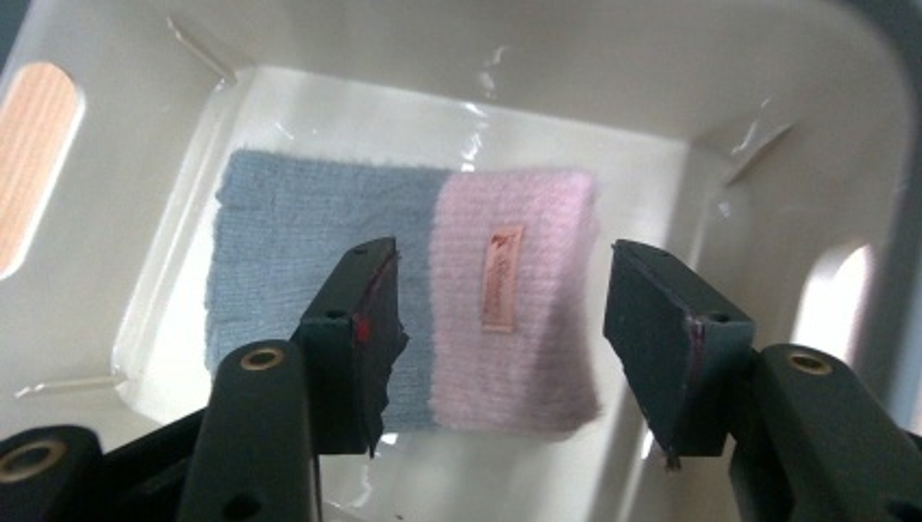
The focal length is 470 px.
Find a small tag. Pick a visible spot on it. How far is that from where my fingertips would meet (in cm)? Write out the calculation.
Where the fingertips would meet: at (501, 292), depth ≈ 11.4 cm
Small tag: at (501, 266), depth ≈ 13.6 cm
Forward = object depth - fingertip depth = 13.6 - 11.4 = 2.2 cm
Right of the fingertips ≈ 0.2 cm
Down from the fingertips ≈ -0.6 cm
Total distance = √(forward² + right² + down²) = √(2.2² + 0.2² + (-0.6)²) = 2.3 cm
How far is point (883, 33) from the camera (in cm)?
9.6
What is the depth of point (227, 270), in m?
0.188
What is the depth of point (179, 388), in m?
0.209
